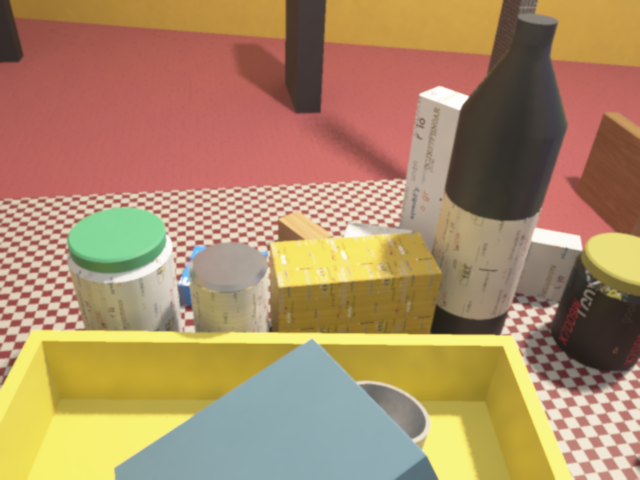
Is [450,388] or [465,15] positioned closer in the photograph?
[450,388]

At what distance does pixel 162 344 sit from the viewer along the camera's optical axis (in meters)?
0.470

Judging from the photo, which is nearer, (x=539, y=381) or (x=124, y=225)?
(x=124, y=225)

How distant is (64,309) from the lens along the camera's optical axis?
0.603m

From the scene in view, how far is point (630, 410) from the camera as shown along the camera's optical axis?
0.530 metres

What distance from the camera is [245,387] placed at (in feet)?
1.318

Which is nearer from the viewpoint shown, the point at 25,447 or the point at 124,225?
the point at 25,447

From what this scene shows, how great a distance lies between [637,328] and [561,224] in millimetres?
1521

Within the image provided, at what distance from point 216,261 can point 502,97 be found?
26.5cm

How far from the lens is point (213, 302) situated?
0.463 m

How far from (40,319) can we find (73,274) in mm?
155

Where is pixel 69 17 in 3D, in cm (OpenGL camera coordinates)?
(-154.3, 137.0, -355.4)

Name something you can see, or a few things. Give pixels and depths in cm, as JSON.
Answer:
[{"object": "jar", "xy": [124, 272], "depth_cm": 46.4}, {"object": "can", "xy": [229, 289], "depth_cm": 45.7}]

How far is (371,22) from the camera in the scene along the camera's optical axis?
3383 millimetres

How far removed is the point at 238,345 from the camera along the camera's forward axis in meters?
0.473

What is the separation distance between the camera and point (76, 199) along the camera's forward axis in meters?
0.776

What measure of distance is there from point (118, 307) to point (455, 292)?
306 mm

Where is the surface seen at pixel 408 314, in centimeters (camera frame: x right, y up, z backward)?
(8.3, -7.0, -54.3)
